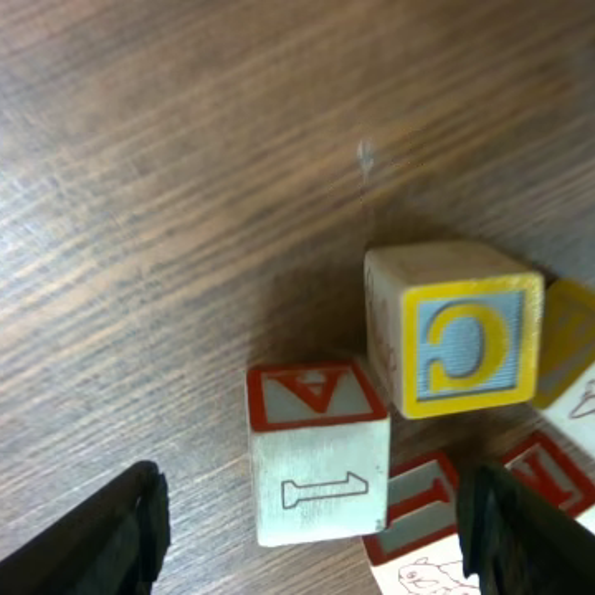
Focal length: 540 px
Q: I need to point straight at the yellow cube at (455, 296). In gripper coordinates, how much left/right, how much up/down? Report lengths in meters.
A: right 0.026 meters, up 0.027 meters
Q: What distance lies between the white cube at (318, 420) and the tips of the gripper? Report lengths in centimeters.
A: 1.7 centimeters
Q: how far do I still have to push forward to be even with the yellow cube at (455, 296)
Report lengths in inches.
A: 0.9 inches
